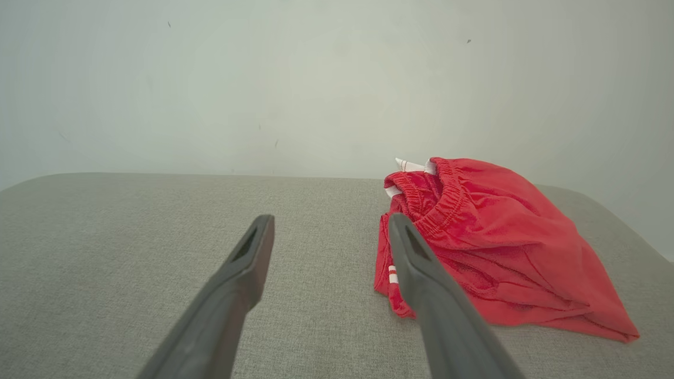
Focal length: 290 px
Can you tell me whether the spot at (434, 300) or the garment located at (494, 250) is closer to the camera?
spot at (434, 300)
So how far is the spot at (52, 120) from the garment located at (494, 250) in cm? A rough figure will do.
95
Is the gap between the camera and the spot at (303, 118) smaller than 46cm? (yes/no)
No
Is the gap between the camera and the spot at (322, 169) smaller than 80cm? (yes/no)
Yes
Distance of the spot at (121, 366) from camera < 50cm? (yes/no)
Yes
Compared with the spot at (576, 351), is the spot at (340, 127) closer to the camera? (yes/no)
No
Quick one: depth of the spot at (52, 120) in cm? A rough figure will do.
67
